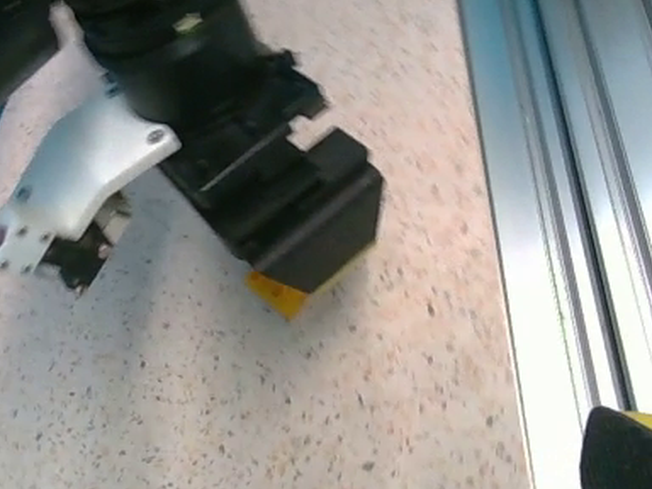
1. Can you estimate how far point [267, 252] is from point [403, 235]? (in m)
0.104 m.
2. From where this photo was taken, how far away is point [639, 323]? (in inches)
10.8 in.
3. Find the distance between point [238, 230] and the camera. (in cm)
23.3 cm.
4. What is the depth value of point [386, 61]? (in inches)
14.9 in.
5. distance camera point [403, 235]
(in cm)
32.8 cm.
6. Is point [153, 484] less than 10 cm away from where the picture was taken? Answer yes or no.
No.
